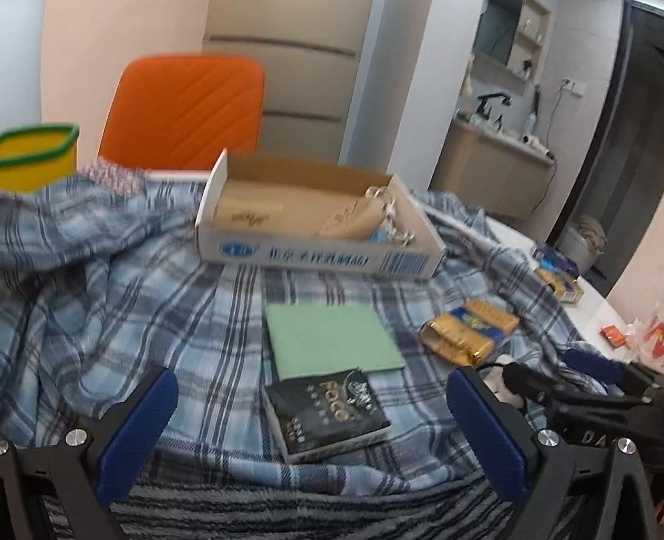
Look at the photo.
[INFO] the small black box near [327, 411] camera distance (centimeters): 17.0
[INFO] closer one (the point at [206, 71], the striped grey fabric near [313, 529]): striped grey fabric near [313, 529]
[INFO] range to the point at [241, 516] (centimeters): 9.7
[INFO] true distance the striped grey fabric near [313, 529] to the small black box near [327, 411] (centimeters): 7.2
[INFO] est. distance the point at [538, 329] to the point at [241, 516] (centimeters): 32.1
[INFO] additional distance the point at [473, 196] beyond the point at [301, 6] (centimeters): 75.6
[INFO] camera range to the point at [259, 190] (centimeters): 40.5
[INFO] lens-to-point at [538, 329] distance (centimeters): 28.9
